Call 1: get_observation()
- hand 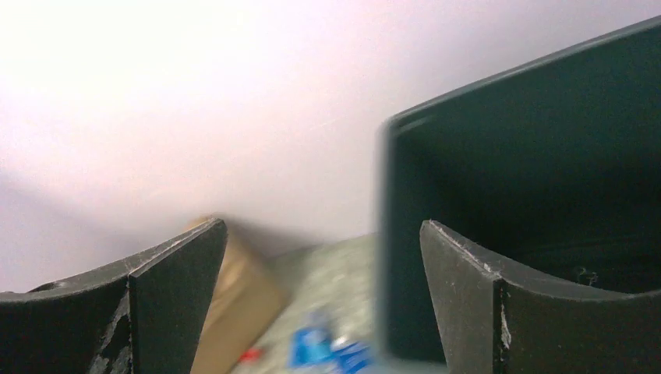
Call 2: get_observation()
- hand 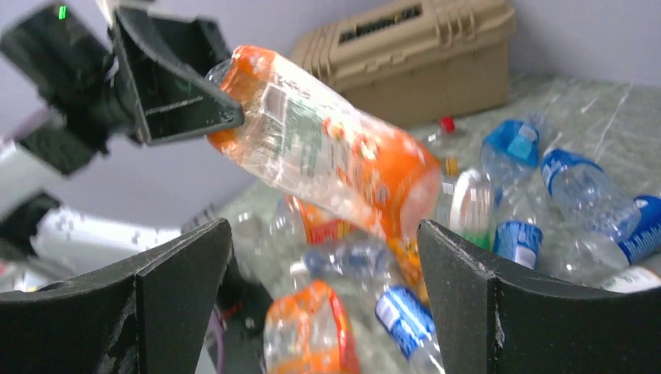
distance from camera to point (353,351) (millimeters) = 417
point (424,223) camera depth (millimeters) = 138
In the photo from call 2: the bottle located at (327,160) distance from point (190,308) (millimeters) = 115
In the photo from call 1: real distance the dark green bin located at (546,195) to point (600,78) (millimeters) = 170
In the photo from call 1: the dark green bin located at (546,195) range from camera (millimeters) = 434
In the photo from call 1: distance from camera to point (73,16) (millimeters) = 446
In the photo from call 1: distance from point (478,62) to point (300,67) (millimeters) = 237
